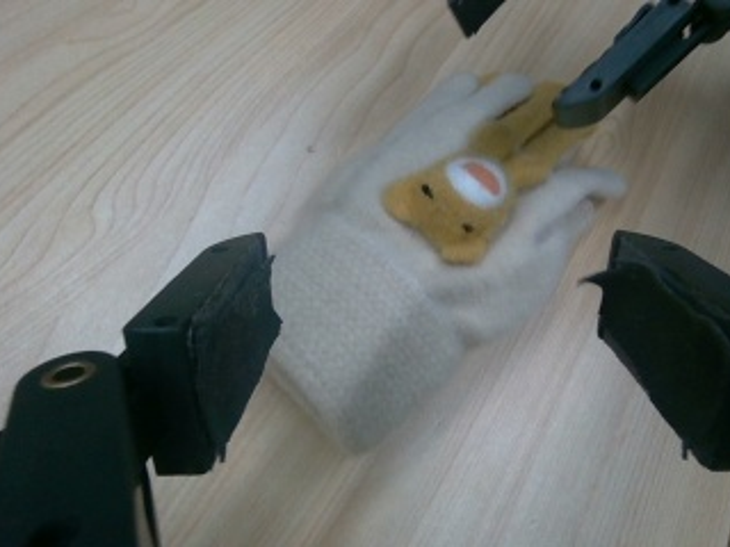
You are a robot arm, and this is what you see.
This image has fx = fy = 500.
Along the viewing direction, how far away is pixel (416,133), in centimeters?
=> 20.3 cm
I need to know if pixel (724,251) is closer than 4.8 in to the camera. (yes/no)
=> no
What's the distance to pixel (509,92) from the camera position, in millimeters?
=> 226 mm
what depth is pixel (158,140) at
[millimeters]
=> 224 mm
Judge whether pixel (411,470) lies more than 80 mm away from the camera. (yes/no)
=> yes
